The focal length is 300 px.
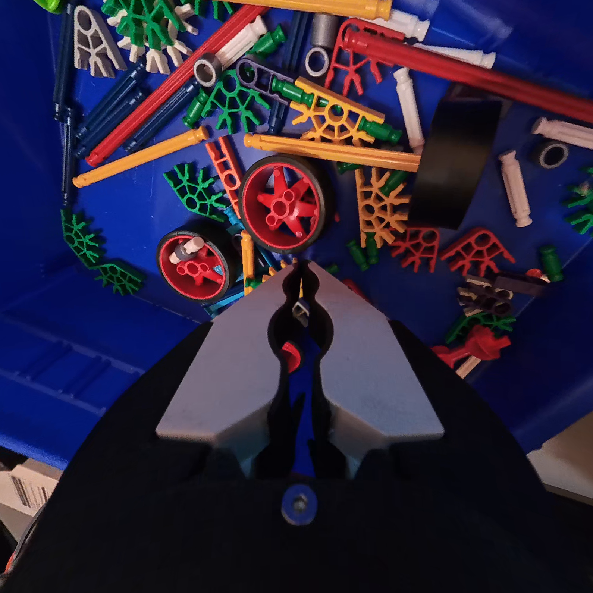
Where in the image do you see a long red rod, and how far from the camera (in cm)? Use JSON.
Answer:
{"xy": [506, 83], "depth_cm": 10.5}

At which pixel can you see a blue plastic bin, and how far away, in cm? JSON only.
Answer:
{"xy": [33, 329], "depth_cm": 17.2}

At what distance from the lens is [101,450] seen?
0.06m

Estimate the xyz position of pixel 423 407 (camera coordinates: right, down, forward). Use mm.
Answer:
(29, 25, 68)

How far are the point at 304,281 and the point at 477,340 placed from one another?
0.09 meters

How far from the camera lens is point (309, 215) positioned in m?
0.14

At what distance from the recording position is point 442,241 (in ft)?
0.48

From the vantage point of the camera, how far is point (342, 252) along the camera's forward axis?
16.1cm

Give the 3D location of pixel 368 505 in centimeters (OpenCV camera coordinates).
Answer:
(1.2, 3.4, 4.9)

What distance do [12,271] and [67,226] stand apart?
0.124 feet

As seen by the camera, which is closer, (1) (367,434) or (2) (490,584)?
(2) (490,584)

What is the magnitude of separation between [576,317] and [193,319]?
20.8 cm

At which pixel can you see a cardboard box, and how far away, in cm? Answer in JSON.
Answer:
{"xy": [18, 484], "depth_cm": 47.4}

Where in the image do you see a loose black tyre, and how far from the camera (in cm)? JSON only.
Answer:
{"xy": [452, 166], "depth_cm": 9.2}

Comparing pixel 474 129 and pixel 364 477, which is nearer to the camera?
pixel 364 477

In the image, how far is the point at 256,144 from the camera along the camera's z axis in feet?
0.44

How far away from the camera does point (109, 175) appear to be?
0.16 metres

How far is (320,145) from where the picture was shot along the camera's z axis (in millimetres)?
126

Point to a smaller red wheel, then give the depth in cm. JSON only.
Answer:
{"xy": [194, 267], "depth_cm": 16.7}

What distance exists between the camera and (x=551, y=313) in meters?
0.14

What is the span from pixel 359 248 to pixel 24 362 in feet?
0.60

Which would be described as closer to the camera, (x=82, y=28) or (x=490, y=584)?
(x=490, y=584)
